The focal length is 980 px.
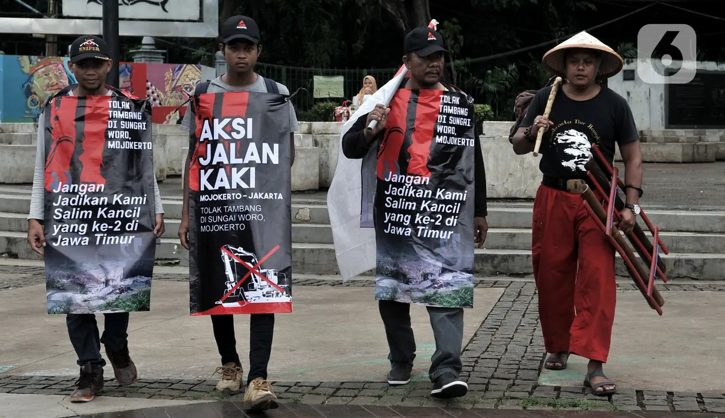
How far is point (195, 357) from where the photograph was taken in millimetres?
5891

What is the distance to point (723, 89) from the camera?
2311 cm

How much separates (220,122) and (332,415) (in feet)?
5.15

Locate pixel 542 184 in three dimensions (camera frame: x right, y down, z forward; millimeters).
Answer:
(995, -135, 5383)

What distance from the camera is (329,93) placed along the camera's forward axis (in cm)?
1948

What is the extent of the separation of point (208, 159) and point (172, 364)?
1427 millimetres

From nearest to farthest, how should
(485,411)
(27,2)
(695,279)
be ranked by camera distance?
(485,411) → (695,279) → (27,2)

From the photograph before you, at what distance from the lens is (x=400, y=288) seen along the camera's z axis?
5031mm

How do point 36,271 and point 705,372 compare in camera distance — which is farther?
point 36,271

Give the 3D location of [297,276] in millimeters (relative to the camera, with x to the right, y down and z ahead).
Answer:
(-610, 635, 9180)

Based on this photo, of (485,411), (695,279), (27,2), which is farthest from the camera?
(27,2)

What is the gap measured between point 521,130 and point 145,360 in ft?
8.54

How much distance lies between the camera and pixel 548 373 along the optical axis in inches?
213

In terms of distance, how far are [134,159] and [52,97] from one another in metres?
0.54

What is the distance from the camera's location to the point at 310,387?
16.9ft

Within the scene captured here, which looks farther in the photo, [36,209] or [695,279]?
[695,279]

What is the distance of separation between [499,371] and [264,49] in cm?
2521

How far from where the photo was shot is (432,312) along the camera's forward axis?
498cm

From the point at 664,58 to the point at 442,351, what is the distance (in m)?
19.8

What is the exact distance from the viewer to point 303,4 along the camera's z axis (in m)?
27.7

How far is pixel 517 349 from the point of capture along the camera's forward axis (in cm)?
600

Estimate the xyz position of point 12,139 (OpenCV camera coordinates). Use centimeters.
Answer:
(-583, -115, 1625)

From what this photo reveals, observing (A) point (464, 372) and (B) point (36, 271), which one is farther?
(B) point (36, 271)
